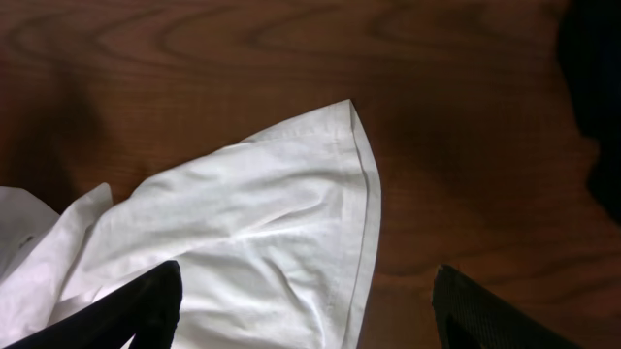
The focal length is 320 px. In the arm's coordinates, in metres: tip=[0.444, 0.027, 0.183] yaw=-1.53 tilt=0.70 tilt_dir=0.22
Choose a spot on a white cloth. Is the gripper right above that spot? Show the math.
White cloth: pixel (259, 213)
Where the gripper would land: (338, 267)
Offset right in the picture ≈ -0.074 m
Offset up in the picture ≈ 0.047 m
Picture right, in the arm's axes = (cos(yaw), sin(yaw)) = (cos(-1.53), sin(-1.53)) = (0.041, -0.999)
Picture up, in the arm's axes = (-sin(yaw), cos(yaw)) = (0.999, 0.041)
Move = offset right * picture right + offset up * picture up = -0.074 * (0.041, -0.999) + 0.047 * (0.999, 0.041) = (0.044, 0.076) m
Target = tip + move = (0.444, 0.027) + (0.044, 0.076) = (0.488, 0.103) m
Length of the move = sqrt(0.044^2 + 0.076^2) = 0.088 m
Lined up (within 0.02 m)? 0.088 >= 0.02, so no
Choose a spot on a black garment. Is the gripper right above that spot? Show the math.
Black garment: pixel (589, 35)
Where the gripper would land: (338, 267)
Offset right in the picture ≈ 0.223 m
Offset up in the picture ≈ 0.199 m
Picture right, in the arm's axes = (cos(yaw), sin(yaw)) = (cos(-1.53), sin(-1.53)) = (0.041, -0.999)
Picture up, in the arm's axes = (-sin(yaw), cos(yaw)) = (0.999, 0.041)
Move = offset right * picture right + offset up * picture up = 0.223 * (0.041, -0.999) + 0.199 * (0.999, 0.041) = (0.208, -0.215) m
Target = tip + move = (0.444, 0.027) + (0.208, -0.215) = (0.652, -0.188) m
Length of the move = sqrt(0.208^2 + (-0.215)^2) = 0.299 m
Lined up (within 0.02 m)? 0.299 >= 0.02, so no
